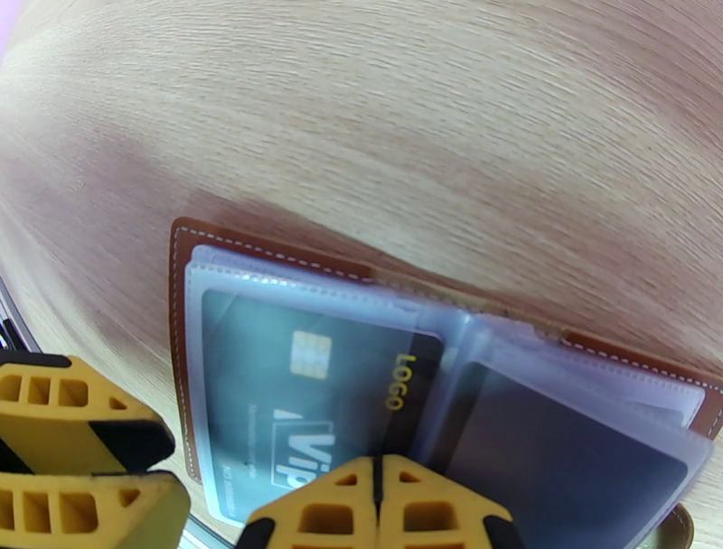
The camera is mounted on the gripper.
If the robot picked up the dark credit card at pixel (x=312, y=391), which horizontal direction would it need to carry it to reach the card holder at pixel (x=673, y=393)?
Right.

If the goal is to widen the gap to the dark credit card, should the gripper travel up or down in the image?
Down.

